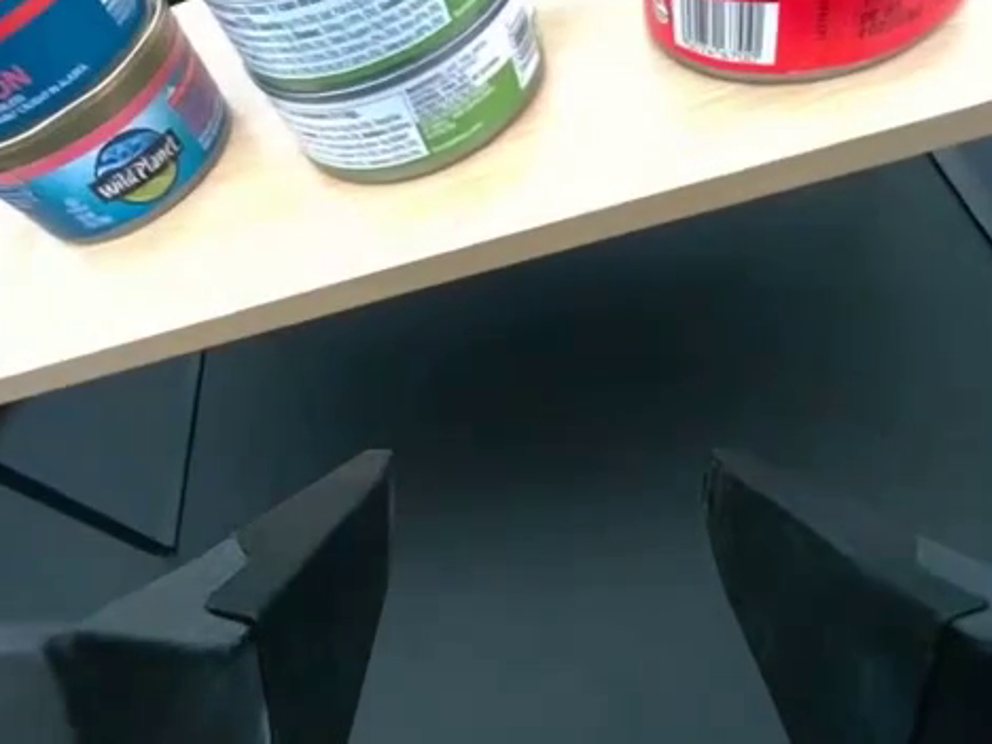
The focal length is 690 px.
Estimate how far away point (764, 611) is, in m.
0.086
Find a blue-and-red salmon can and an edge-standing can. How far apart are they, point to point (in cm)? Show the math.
Blue-and-red salmon can: at (102, 168), depth ≈ 21.1 cm
Edge-standing can: at (384, 130), depth ≈ 18.9 cm
Offset in the image plane ≈ 9.1 cm
Depth offset = 21.1 - 18.9 = 2.2 cm
Straight-line distance = √(offset in the image plane² + depth offset²) = √(9.1² + 2.2²) = 9.4 cm
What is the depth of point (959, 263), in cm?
30.0
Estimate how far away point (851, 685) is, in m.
0.070
